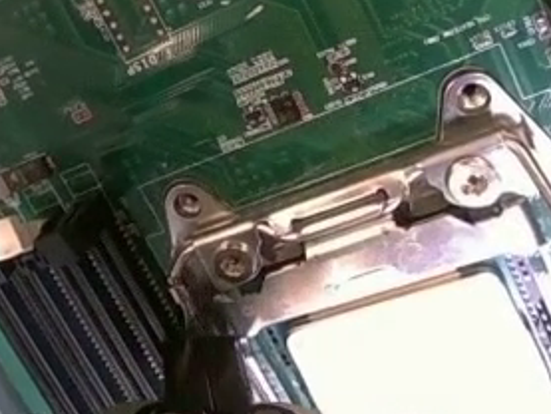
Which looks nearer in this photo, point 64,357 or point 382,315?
point 382,315

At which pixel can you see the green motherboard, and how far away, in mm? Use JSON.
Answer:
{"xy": [162, 10], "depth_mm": 139}

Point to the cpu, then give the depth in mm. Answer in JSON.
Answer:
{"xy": [422, 363], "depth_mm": 157}

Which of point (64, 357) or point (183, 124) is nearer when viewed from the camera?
point (183, 124)

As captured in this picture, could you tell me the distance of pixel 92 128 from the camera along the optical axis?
0.498 feet

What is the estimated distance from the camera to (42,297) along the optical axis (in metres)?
0.166

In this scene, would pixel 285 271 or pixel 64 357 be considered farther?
pixel 64 357

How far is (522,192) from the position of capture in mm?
143

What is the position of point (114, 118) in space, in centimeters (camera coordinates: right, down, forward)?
(-3.1, -1.7, 15.0)

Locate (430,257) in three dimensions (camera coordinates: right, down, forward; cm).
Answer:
(2.7, 0.9, 14.7)

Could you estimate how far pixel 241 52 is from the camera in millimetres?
141

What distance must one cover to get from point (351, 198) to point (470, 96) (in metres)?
0.027

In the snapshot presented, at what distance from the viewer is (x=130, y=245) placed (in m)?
0.163

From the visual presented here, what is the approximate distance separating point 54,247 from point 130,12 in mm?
46

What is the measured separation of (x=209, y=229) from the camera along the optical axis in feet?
0.509

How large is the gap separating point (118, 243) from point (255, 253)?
0.095 feet

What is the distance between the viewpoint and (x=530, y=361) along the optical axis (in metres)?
0.155

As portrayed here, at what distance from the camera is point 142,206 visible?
0.520 ft
